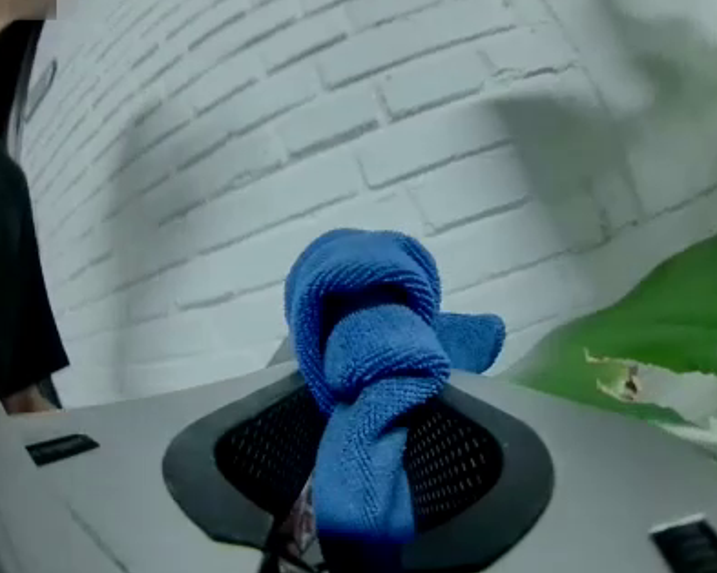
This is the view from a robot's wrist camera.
Comparing the spot at <300, 66> with the spot at <119, 263>, the nearer to the camera is the spot at <300, 66>.
The segment joining the spot at <435, 384> and the spot at <391, 358> has a length of 16 millimetres.
Between the spot at <300, 66> and the spot at <119, 263>, the distance is 476 millimetres.
The distance between the lens and the spot at <329, 132> is 295 millimetres.
Between the spot at <309, 411> and the spot at <146, 99>, the greater distance from the camera belongs to the spot at <146, 99>.
As the crow flies, the spot at <309, 411> to the spot at <329, 132> is 302 millimetres.
In this image, the depth of the spot at <435, 384> is roughly 80 millimetres.
From the look of it, the spot at <391, 358> is 77 millimetres from the camera.
